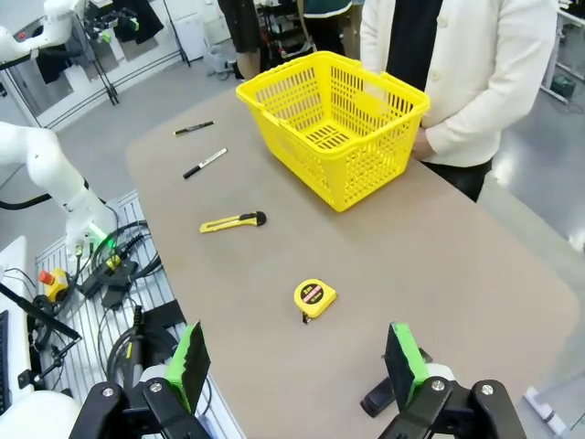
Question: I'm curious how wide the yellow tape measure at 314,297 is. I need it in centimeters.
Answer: 6.4 cm

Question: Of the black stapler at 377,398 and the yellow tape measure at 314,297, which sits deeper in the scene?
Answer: The yellow tape measure

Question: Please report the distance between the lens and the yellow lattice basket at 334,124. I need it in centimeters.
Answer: 83.0 cm

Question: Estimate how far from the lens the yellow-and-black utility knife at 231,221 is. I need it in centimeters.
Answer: 68.5 cm

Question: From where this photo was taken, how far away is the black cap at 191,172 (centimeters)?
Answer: 82.6 cm

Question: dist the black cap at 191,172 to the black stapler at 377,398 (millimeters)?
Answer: 679 mm

